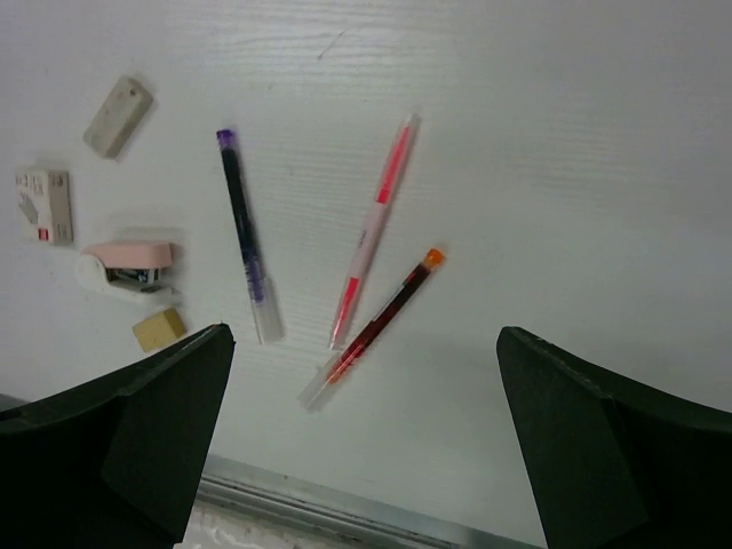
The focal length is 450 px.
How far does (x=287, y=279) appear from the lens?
29.6cm

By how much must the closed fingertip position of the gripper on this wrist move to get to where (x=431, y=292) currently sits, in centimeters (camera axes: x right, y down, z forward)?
(4.2, -0.9, 12.4)

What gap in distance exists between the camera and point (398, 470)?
30.6 centimetres

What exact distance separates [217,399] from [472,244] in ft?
0.570

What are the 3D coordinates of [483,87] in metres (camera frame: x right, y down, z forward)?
(0.065, -0.100, 0.242)

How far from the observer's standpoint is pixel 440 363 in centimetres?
28.2

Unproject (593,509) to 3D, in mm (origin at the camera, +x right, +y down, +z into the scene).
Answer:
(45, 46, 86)

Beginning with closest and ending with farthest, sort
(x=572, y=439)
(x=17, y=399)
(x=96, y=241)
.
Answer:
(x=572, y=439) < (x=96, y=241) < (x=17, y=399)

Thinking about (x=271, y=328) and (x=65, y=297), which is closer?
(x=271, y=328)

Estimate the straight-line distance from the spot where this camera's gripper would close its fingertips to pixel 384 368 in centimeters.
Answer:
15.0

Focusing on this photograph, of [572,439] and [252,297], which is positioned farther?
[252,297]

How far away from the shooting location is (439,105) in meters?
0.249

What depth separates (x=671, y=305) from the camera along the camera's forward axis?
0.242m

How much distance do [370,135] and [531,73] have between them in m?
0.092

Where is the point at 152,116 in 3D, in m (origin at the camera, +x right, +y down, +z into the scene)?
(-0.138, -0.103, 0.295)

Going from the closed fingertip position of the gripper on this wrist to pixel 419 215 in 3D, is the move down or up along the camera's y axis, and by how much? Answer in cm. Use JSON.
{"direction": "up", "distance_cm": 5.4}

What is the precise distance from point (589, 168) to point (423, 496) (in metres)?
0.233

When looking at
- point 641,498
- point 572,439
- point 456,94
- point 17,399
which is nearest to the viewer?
point 641,498

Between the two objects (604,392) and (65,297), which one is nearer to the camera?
(604,392)

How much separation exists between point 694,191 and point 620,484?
0.692 feet

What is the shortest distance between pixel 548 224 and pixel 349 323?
13.3cm

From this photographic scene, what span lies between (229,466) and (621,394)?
0.326 m

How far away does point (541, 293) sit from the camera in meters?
0.257

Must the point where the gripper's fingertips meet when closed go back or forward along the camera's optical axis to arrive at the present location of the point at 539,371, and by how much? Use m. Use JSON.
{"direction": "back", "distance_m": 0.037}

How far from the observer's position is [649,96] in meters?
0.223

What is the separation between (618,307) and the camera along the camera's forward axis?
249 mm

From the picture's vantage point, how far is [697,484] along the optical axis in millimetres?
59
